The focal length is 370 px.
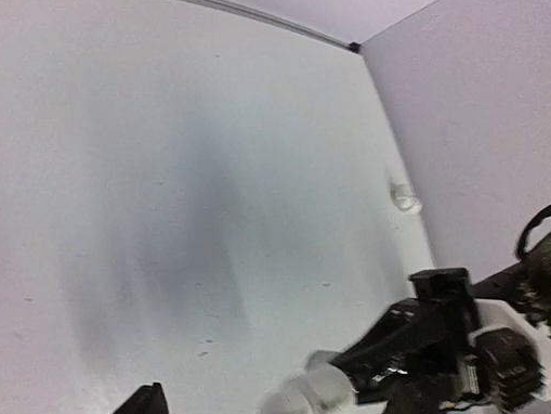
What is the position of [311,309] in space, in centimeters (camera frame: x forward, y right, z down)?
(47.9, 4.8, 13.7)

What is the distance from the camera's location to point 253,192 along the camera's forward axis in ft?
1.544

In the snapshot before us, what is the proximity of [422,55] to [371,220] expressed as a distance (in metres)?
0.435

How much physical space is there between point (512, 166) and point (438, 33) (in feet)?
1.131

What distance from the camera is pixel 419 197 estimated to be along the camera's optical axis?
82.3cm

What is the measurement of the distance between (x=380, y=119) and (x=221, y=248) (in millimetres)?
543

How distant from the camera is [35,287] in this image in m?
0.265

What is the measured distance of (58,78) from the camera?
327mm

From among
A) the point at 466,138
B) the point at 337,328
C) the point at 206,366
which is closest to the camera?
the point at 206,366

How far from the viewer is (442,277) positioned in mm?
231

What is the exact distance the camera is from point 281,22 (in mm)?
663

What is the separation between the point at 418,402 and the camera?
0.077 meters

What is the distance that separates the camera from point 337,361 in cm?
22.6

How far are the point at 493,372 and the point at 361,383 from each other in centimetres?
8.7

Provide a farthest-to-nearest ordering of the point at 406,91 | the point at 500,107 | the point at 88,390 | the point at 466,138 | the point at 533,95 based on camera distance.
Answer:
the point at 406,91, the point at 466,138, the point at 500,107, the point at 533,95, the point at 88,390

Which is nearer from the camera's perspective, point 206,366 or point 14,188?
point 14,188

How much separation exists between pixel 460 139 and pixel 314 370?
695 millimetres

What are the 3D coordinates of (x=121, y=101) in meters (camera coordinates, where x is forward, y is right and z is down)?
(0.374, -0.170, -0.117)

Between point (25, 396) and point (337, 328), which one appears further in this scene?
point (337, 328)

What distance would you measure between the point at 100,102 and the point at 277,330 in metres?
0.332

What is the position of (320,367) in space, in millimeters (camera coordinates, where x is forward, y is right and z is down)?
(220, 29, 103)

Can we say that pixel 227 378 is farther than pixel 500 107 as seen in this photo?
No

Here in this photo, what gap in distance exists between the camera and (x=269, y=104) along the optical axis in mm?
544
